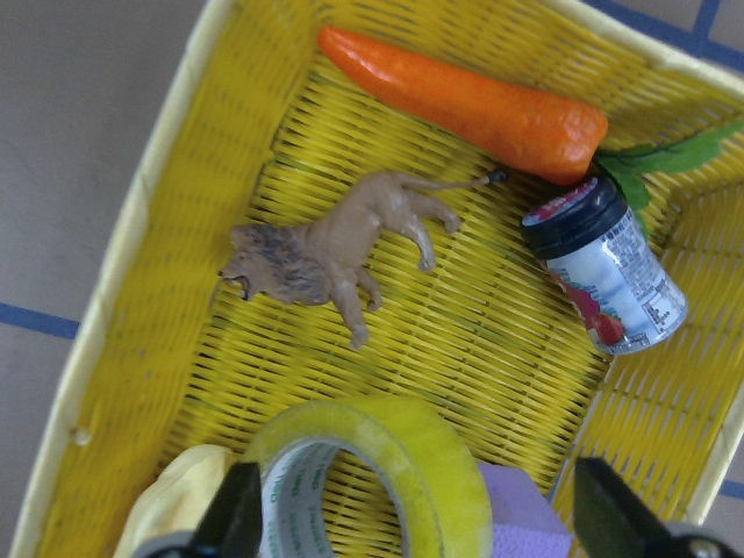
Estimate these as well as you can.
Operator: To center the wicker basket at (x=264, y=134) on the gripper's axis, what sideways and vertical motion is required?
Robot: 65 millimetres left, then 117 millimetres up
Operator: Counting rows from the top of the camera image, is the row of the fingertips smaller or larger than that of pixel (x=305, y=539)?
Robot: smaller
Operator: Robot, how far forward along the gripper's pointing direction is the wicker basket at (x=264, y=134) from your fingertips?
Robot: around 108 millimetres
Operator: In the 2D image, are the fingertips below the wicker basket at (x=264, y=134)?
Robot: yes
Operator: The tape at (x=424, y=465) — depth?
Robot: around 204 millimetres
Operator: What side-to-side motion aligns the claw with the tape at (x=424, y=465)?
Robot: 7 millimetres right
